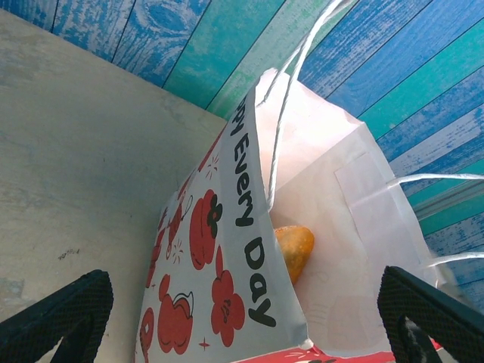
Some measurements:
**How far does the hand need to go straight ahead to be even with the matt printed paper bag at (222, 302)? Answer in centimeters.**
About 4.9 cm.

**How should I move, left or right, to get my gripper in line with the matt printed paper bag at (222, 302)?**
Left.

